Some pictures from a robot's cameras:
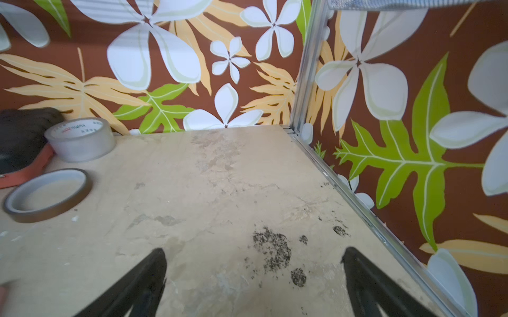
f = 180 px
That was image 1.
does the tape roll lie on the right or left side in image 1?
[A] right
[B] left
B
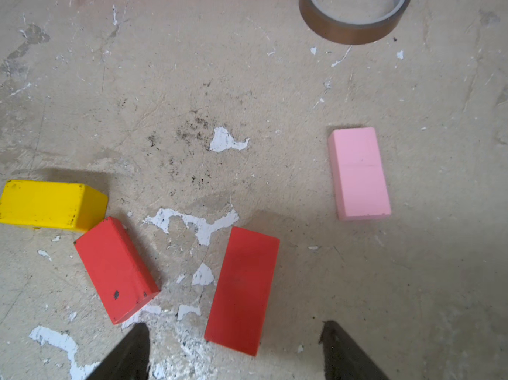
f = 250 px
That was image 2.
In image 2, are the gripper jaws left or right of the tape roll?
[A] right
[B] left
B
